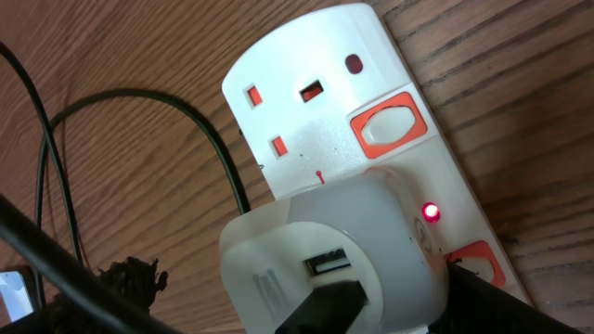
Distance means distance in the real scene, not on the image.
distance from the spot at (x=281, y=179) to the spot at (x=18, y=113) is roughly 27.9 centimetres
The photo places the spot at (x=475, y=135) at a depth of 10.9 centimetres.
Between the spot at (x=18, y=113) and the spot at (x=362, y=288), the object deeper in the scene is the spot at (x=18, y=113).
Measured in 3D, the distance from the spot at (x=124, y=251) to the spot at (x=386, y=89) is 22.2 centimetres.
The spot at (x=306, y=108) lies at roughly 11.0 centimetres from the camera.
